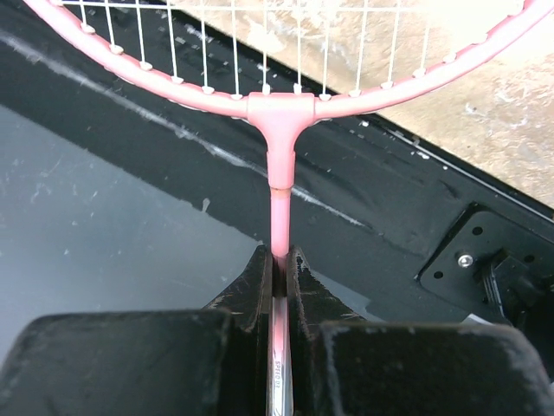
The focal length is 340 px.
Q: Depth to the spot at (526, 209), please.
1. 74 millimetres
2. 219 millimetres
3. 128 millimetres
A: 2
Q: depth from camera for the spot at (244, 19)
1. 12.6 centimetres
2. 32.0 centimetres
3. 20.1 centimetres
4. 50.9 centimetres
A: 3
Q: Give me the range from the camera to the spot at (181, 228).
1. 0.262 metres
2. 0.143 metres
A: 1
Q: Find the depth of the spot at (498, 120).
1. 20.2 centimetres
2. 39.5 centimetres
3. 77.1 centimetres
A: 1
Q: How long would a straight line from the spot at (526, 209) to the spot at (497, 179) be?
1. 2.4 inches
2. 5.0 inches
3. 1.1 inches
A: 3
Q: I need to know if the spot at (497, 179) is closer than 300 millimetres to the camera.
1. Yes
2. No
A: 1
